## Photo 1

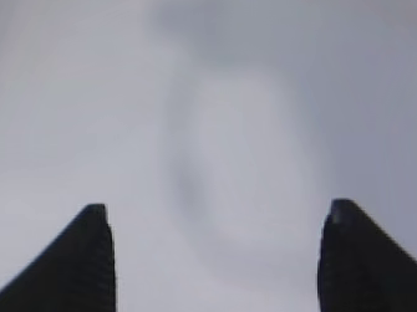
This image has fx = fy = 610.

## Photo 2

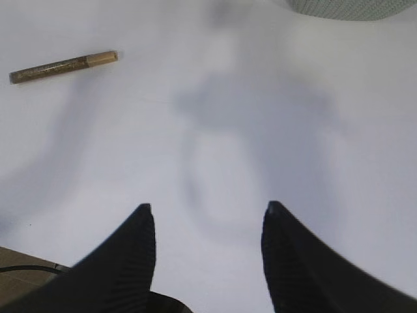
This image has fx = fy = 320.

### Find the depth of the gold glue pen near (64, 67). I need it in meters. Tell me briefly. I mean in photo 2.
Estimated at 0.373 m.

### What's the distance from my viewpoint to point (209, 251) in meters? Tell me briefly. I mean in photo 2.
I'd estimate 0.356 m.

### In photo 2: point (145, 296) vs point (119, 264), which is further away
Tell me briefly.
Point (145, 296) is the more distant one.

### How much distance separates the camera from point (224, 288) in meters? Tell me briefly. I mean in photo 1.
The depth is 0.366 m.

